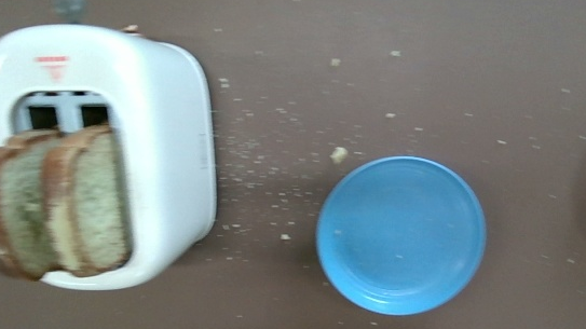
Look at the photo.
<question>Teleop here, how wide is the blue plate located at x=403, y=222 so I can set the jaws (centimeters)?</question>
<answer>20.0</answer>
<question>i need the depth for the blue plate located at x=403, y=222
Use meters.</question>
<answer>0.512</answer>
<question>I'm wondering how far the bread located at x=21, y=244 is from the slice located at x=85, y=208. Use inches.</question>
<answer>2.0</answer>
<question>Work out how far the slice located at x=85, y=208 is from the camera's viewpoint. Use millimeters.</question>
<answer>304</answer>
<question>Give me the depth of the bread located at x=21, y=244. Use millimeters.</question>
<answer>297</answer>
